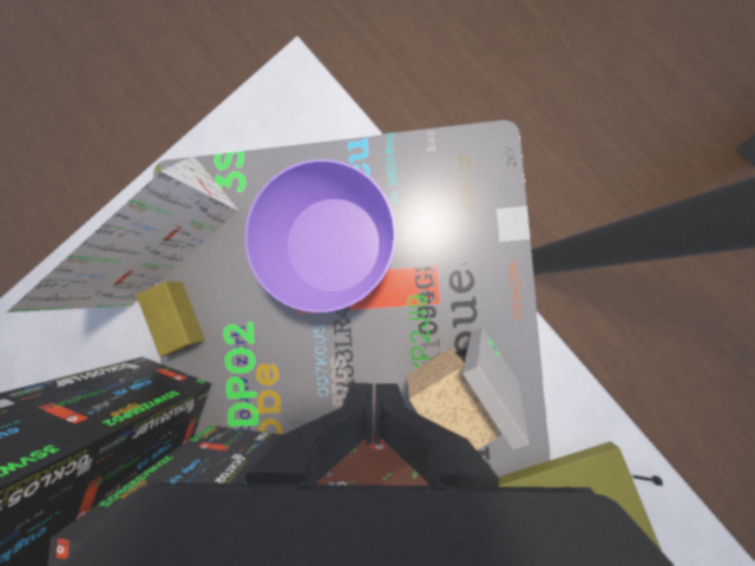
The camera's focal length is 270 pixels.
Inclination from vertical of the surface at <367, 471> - 0 degrees
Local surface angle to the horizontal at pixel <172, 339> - 0 degrees
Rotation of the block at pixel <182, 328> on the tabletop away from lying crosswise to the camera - 66 degrees
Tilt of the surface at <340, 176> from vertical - 16 degrees
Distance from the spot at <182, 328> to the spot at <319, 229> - 14.5 cm
